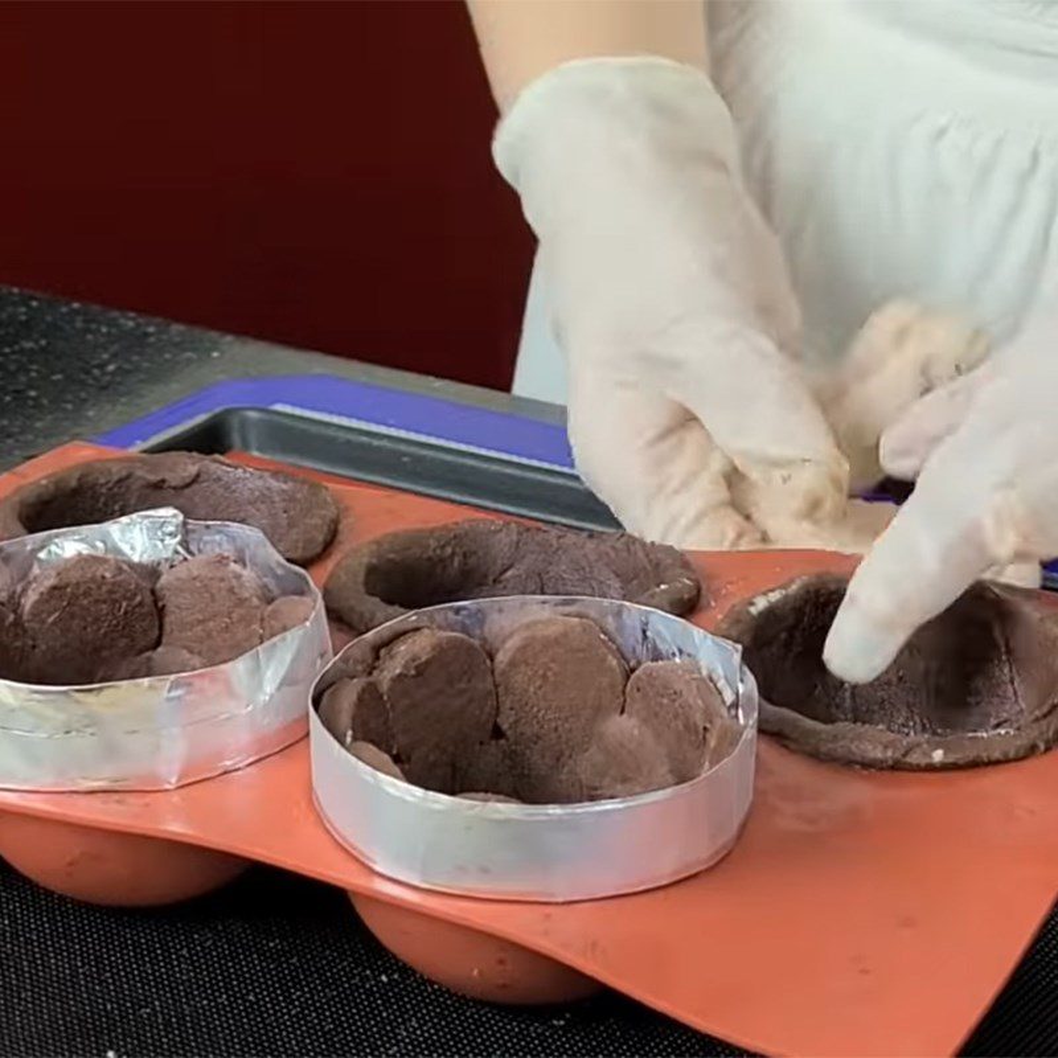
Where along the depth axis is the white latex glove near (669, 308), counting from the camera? 75 cm
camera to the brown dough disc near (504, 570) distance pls 71 cm
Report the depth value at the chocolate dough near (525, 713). 62 cm
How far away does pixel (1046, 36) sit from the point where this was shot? 82 cm
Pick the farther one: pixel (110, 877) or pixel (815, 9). Pixel (815, 9)
